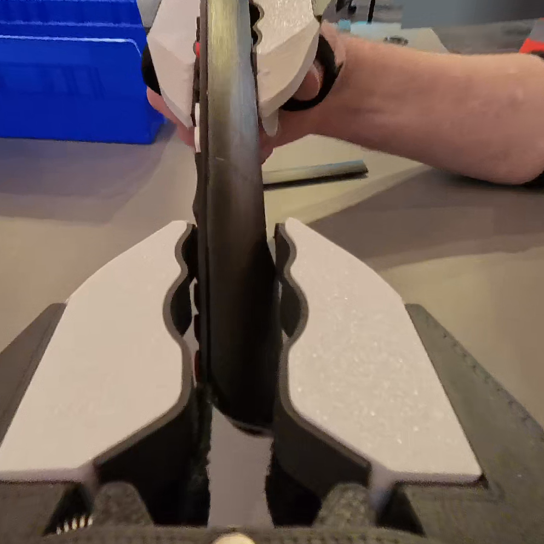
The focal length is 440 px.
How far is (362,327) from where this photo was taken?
89 millimetres

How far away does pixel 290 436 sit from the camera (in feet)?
0.239

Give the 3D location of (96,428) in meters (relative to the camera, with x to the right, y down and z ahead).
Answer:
(-0.027, 0.024, 0.066)

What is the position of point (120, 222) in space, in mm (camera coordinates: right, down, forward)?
(-122, -40, 342)

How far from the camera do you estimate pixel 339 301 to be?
9.5 cm

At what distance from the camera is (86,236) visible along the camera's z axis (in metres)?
0.328

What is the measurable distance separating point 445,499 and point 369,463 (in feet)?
0.034

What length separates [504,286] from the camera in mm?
314

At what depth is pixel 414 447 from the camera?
0.068 m

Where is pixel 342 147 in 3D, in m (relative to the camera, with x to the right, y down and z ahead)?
(0.067, -0.123, 0.435)

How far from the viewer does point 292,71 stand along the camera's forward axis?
16.7 centimetres

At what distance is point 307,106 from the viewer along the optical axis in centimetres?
22.1

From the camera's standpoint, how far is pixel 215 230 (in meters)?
0.114
